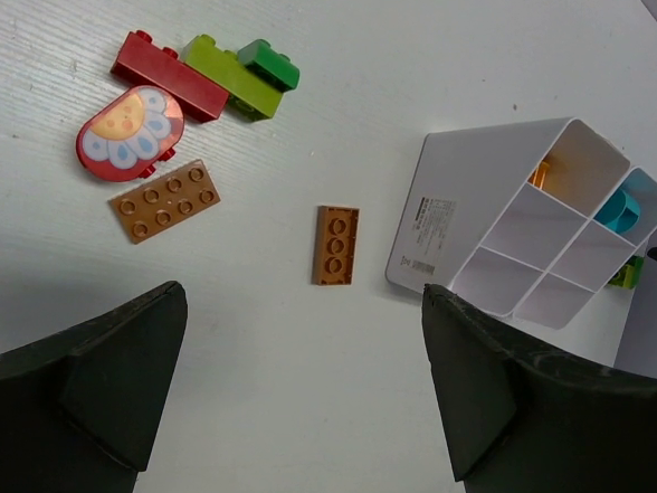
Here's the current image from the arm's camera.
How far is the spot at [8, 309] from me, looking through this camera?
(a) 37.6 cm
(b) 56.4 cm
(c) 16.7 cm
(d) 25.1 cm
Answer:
d
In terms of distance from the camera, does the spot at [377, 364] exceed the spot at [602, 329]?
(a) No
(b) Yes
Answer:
a
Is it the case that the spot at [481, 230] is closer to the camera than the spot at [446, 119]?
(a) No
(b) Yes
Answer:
b
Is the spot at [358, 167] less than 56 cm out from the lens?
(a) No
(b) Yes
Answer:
b
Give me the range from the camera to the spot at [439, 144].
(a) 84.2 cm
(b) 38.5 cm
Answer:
b
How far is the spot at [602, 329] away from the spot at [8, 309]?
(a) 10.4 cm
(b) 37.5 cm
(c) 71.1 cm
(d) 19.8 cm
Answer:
c
